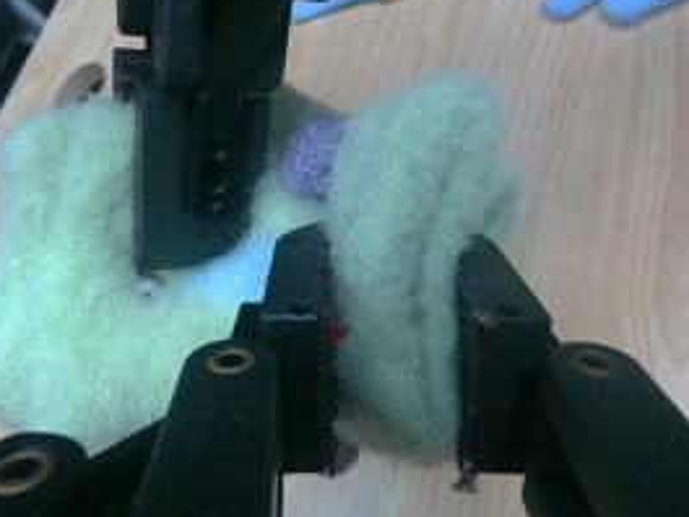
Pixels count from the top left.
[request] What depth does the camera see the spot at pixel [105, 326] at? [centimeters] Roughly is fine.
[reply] 9 cm
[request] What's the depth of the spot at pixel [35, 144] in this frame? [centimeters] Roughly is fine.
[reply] 9 cm
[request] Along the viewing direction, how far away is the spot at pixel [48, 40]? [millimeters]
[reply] 453 mm
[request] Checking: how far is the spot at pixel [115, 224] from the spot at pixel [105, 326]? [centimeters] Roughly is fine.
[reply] 2 cm
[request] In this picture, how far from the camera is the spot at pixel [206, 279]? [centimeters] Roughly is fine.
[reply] 10 cm
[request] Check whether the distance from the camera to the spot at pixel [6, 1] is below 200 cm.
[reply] yes
